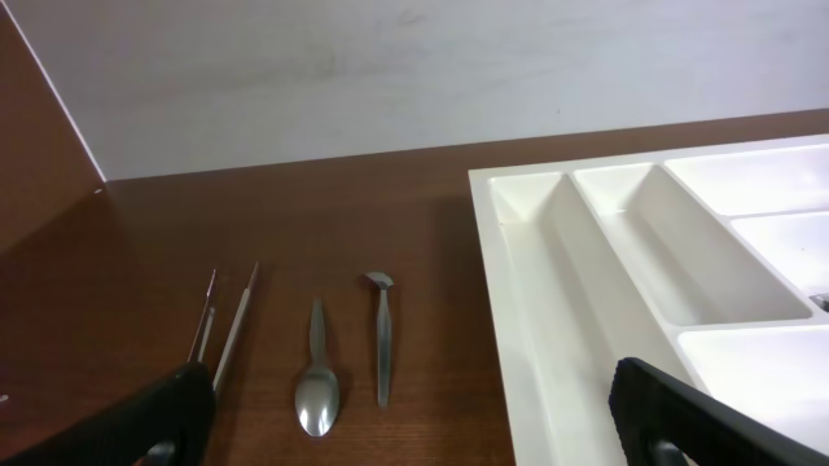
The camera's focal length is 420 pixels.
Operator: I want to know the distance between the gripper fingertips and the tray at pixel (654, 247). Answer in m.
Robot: Roughly 0.35 m
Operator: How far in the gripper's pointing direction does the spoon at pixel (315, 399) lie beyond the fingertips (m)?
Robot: Roughly 0.12 m
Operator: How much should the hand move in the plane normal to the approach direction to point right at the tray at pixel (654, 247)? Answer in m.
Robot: Right by 0.21 m / down by 0.10 m
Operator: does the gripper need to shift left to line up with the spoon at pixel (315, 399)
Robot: Yes
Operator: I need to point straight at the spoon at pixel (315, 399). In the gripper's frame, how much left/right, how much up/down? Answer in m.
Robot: Left by 0.06 m / down by 0.13 m
